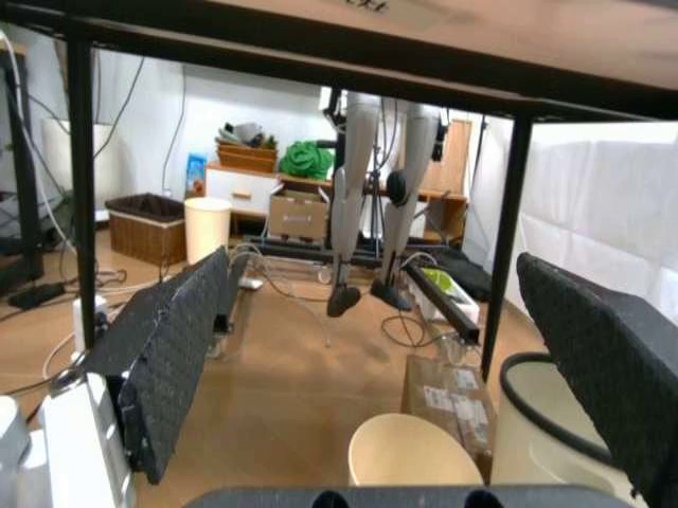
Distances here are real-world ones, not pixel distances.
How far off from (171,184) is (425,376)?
2.217 metres

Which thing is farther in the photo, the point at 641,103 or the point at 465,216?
the point at 465,216

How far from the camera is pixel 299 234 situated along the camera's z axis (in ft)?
6.912

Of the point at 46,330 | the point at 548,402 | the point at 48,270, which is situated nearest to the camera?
the point at 548,402

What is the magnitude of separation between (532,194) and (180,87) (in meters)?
2.260

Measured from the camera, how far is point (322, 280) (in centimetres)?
193.3

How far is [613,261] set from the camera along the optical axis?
4.376 feet

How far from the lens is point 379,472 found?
0.671 m

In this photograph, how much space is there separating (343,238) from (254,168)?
126.9 cm

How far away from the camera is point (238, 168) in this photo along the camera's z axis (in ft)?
7.274

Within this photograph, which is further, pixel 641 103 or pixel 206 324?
pixel 641 103

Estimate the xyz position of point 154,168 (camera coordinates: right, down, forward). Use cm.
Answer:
(-130.3, -45.7, 243.8)

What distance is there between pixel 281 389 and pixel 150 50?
812 millimetres

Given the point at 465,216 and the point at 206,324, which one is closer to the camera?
the point at 206,324

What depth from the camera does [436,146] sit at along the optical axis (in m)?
1.241

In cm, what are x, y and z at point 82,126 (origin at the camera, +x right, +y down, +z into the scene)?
(-60.2, -22.6, 80.4)

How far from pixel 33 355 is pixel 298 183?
148.1 cm

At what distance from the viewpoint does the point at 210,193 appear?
2203 mm

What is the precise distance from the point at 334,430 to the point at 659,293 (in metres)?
1.177

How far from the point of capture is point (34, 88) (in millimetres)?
2233

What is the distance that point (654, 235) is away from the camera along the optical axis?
1.204 metres

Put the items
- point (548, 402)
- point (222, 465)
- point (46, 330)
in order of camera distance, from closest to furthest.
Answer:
point (548, 402) < point (222, 465) < point (46, 330)

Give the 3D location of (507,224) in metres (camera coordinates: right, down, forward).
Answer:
(0.477, -0.061, 0.951)
